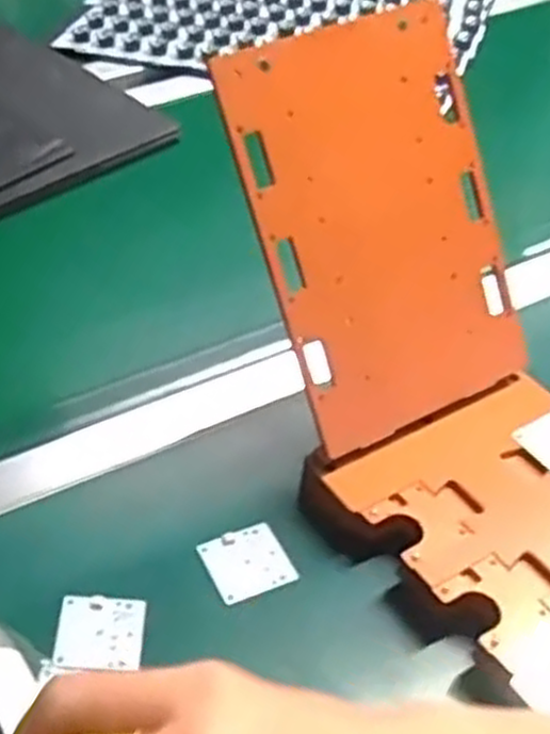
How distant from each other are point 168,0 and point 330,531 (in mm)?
796

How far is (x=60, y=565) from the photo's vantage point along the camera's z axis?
50.1 centimetres

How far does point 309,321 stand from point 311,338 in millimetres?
10

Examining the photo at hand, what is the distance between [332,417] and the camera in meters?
0.496

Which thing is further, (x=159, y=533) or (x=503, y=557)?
(x=159, y=533)

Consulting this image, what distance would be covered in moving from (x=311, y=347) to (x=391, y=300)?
0.195ft

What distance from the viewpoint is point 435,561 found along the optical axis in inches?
18.18

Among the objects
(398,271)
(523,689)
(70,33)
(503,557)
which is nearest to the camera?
(523,689)

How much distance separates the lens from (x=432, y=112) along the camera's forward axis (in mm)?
510

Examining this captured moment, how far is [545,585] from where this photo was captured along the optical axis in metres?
0.458

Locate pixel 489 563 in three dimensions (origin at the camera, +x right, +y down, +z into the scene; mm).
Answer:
(115, 109, 465)

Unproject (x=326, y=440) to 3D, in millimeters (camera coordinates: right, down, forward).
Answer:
(28, 45, 495)

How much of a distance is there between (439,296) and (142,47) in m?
0.594

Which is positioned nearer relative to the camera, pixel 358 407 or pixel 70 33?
pixel 358 407

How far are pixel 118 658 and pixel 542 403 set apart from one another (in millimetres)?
311

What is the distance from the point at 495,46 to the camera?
1.171 metres

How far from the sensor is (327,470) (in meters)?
0.500

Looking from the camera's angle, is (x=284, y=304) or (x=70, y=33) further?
(x=70, y=33)

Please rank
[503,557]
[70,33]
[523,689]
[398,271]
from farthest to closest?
1. [70,33]
2. [398,271]
3. [503,557]
4. [523,689]

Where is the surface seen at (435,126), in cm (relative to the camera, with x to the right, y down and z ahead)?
(9.0, -13.7, 51.1)

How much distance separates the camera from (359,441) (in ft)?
1.660

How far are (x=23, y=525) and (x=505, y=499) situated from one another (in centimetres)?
29.5

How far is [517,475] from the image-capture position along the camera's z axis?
514mm
